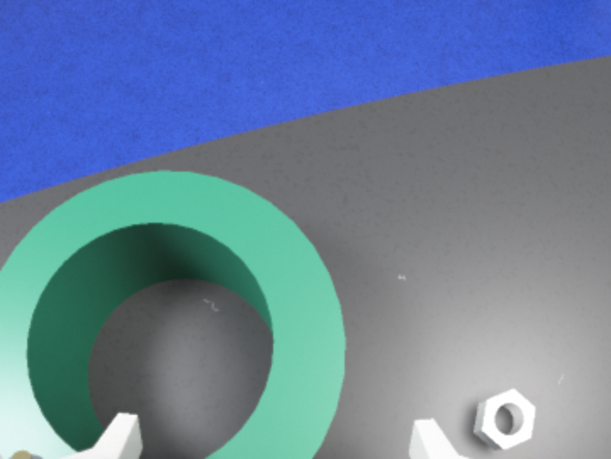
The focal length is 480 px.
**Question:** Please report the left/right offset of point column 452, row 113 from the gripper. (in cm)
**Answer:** Roughly 8.7 centimetres to the right for point column 452, row 113.

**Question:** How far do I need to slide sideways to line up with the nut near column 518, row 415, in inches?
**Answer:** I'd say 3.5 inches to the right.

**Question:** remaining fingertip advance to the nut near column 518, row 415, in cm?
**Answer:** 3.6 centimetres or so.

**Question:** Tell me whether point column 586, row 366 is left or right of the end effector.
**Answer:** Going by the photo, right.

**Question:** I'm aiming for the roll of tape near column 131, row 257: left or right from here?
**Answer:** For the roll of tape near column 131, row 257, it's left.

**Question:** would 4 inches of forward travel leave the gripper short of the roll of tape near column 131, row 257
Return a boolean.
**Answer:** false

